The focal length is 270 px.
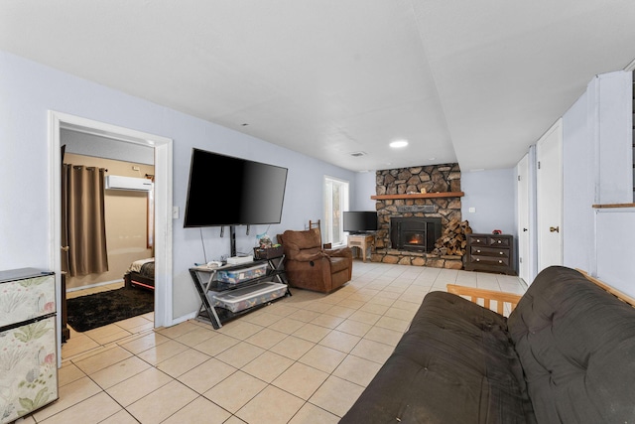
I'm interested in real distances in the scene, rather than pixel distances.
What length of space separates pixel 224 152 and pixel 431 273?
4.29 meters

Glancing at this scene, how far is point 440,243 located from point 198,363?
529cm

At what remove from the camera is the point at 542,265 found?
126 inches

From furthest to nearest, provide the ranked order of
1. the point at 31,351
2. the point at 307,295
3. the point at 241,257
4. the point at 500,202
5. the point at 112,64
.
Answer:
the point at 500,202 → the point at 307,295 → the point at 241,257 → the point at 112,64 → the point at 31,351

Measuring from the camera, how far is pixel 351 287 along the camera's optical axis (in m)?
4.30

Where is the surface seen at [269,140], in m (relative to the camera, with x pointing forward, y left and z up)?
(4.00, 0.72, 1.07)

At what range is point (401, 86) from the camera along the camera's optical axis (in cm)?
232

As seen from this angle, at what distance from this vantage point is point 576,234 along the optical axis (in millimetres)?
2176

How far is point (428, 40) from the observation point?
4.71 ft

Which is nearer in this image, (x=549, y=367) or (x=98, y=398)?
(x=549, y=367)

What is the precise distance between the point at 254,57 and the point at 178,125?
150cm

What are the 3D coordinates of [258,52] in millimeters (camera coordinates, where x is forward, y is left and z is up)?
(1827, 402, 1088)

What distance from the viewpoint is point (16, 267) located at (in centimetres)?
191

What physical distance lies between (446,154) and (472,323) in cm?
391

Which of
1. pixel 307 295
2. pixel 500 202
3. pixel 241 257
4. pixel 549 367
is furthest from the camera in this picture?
pixel 500 202

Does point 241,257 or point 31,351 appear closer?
point 31,351

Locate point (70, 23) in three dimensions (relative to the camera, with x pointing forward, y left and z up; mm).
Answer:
(1579, 1451, 1109)

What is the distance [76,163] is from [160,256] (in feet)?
9.37

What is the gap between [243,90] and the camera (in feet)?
7.94

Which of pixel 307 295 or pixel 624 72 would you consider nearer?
pixel 624 72

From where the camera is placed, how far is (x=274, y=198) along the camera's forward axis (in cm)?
385

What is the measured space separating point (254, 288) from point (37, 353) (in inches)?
82.1

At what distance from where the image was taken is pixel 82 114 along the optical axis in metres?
2.22
